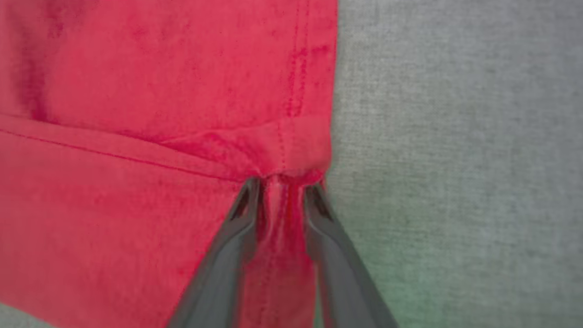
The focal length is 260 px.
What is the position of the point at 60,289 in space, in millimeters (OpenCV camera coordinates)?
(-105, 57, 106)

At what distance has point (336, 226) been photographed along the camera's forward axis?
0.08 m

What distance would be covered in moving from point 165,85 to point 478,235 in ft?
0.47

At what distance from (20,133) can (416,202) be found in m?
0.18

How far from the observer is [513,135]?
0.10 m

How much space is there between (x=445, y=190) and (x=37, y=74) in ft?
0.66

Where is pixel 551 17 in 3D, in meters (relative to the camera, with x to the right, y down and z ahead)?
(0.112, -0.063, 0.111)

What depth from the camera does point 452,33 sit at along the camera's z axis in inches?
4.41

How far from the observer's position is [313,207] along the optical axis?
83 millimetres

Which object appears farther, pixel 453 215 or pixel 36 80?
pixel 36 80

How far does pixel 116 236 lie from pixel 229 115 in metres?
0.07

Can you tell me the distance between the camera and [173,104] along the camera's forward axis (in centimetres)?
11.4

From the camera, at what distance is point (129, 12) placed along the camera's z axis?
124 mm

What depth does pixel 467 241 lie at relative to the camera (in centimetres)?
9.5

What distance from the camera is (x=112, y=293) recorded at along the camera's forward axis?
0.10 metres

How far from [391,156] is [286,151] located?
4.1 cm

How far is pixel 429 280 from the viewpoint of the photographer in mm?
94

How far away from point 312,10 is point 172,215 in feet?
0.35

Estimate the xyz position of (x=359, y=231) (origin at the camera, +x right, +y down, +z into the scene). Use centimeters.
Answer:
(2.6, 2.6, 9.9)

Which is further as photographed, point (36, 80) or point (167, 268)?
point (36, 80)
